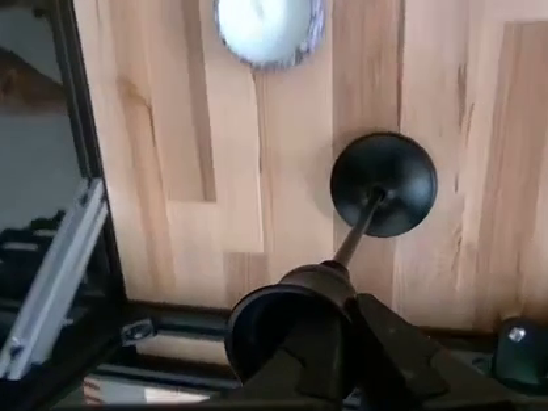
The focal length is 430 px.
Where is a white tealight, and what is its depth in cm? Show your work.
Position in the image: (265, 25)
Endpoints: (220, 32), (310, 32)
Span in the image = 310 − 220 = 90 px
Real span ≈ 5.2 cm
Distance from the camera = focal length × real span / span in the image = 430 × 5.2 / 90 = 24.8 cm
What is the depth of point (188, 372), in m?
0.358
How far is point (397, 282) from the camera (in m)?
0.310
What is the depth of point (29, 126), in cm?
33.9
